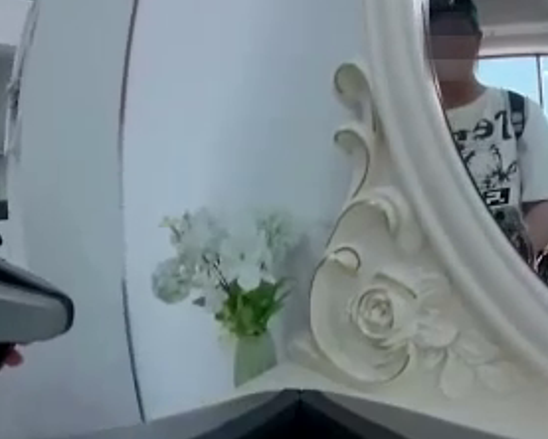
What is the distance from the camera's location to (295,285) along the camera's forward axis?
355 millimetres

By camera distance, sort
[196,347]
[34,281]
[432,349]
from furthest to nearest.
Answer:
[196,347] > [432,349] > [34,281]

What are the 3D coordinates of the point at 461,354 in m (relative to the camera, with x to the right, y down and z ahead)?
(0.158, 0.113, 0.209)

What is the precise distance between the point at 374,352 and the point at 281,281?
135 mm

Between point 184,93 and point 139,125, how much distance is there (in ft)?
0.689

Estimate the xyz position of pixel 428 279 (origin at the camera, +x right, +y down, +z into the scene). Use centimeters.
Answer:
(12.9, 5.0, 22.7)

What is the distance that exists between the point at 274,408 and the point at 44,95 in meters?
0.838

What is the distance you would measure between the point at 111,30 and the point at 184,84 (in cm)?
40.1

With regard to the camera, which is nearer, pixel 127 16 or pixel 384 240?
pixel 384 240

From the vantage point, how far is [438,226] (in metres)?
0.213

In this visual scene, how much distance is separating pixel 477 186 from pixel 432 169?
0.038 meters

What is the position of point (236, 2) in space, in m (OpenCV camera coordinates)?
(-0.067, -0.361, 0.444)

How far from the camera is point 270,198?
1.347ft

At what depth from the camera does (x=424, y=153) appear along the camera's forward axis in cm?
21.7

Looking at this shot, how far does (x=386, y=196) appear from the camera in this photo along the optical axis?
0.806 feet

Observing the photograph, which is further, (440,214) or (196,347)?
(196,347)

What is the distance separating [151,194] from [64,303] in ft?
1.722

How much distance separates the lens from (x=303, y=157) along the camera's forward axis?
370mm

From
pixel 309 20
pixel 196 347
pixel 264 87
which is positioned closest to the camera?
pixel 309 20

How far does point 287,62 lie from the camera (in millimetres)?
382

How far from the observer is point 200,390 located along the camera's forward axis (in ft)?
1.822

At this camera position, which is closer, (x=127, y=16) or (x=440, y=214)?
(x=440, y=214)

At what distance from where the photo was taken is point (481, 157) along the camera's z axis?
0.660ft
